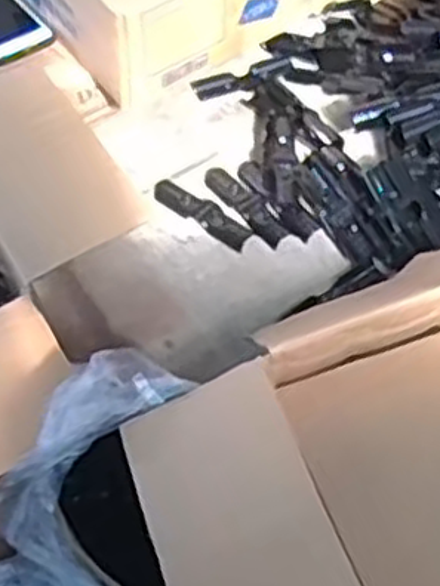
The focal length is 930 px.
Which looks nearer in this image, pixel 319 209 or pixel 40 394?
pixel 40 394

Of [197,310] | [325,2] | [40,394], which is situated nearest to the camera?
[40,394]

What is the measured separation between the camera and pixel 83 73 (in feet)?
3.53

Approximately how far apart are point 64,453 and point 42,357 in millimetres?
89

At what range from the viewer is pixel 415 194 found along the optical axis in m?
0.99

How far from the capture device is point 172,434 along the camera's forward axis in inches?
28.59

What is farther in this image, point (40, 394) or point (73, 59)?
point (73, 59)

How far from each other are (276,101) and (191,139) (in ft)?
0.38

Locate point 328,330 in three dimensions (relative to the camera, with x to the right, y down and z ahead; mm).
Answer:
(96, 34, 821)

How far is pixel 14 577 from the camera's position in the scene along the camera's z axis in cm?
77.8

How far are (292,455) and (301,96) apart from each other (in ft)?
1.85

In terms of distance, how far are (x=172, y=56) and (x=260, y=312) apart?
285 millimetres

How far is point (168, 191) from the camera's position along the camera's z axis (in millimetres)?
1084

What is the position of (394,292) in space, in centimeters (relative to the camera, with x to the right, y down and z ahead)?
(16.2, 0.0, 85.6)

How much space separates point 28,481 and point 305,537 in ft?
0.78

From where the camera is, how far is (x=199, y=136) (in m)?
1.15

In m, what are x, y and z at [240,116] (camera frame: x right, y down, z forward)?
(0.026, -0.213, 1.154)

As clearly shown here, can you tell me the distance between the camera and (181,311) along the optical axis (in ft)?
3.24

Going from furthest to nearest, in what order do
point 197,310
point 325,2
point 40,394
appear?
1. point 325,2
2. point 197,310
3. point 40,394

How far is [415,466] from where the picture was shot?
0.75 meters

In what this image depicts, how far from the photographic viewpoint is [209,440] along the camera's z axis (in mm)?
720

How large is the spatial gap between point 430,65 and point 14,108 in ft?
1.56
